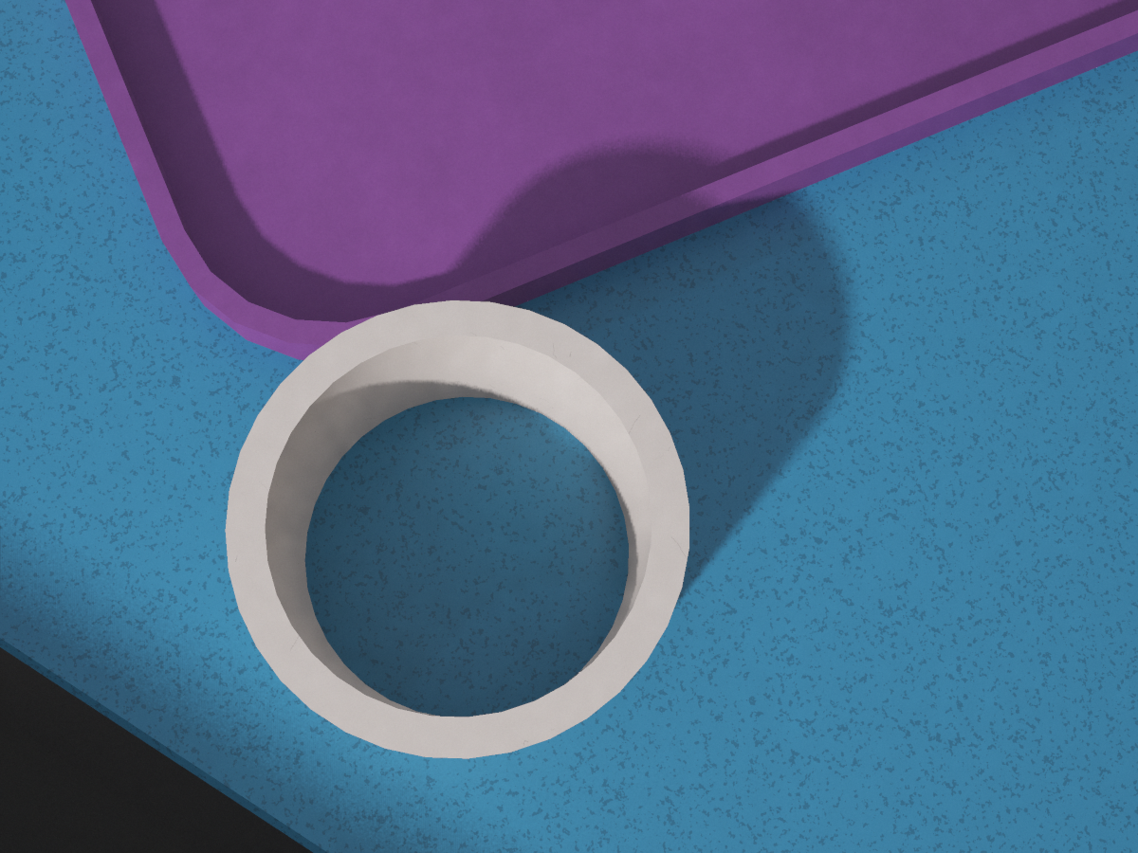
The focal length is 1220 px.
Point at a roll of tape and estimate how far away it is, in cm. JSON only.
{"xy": [396, 382], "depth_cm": 27.0}
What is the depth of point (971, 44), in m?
0.322
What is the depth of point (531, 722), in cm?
23.1
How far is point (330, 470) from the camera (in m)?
0.288
